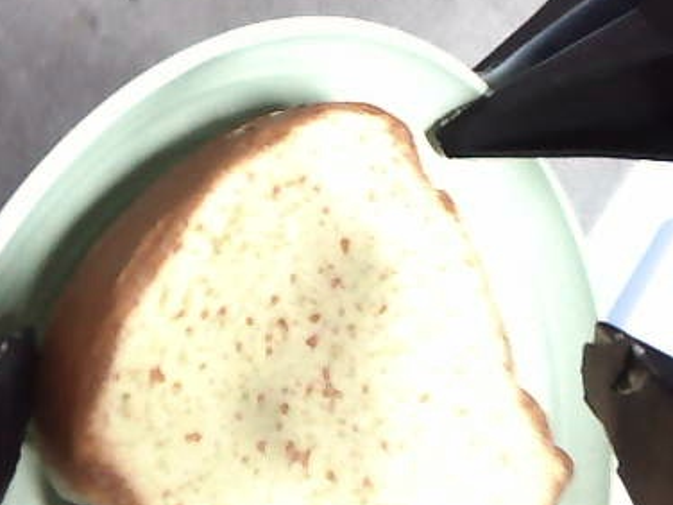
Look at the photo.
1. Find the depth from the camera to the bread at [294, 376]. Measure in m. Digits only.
0.123
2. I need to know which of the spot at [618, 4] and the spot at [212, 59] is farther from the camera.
spot at [618, 4]
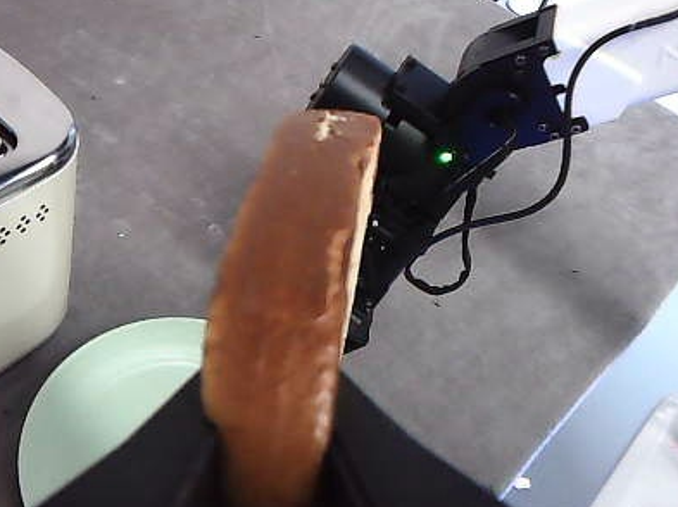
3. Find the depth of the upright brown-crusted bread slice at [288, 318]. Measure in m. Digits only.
0.091
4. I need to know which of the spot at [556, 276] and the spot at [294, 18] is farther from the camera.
spot at [294, 18]
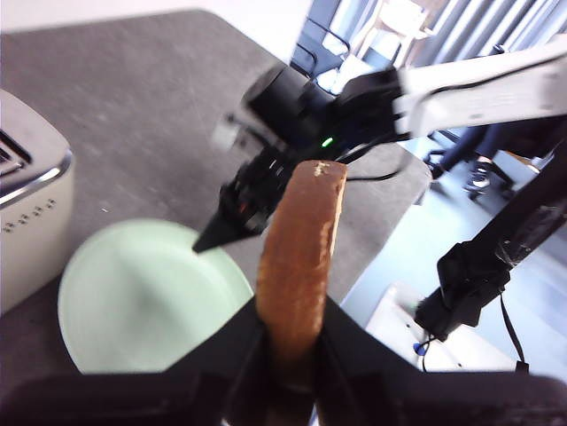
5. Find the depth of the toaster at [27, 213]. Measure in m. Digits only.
0.342
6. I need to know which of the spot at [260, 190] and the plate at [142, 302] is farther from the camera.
plate at [142, 302]
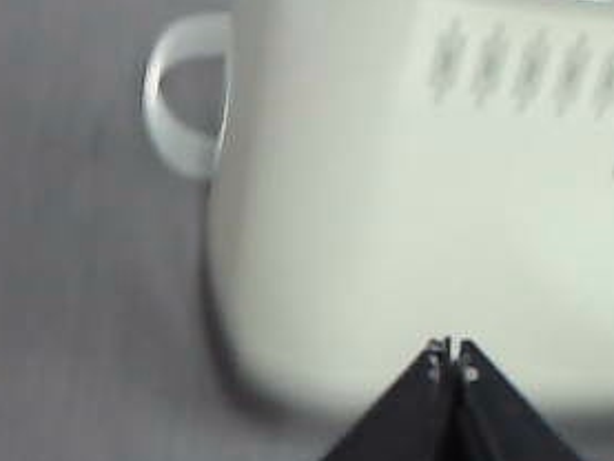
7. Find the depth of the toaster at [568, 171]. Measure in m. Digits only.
0.316
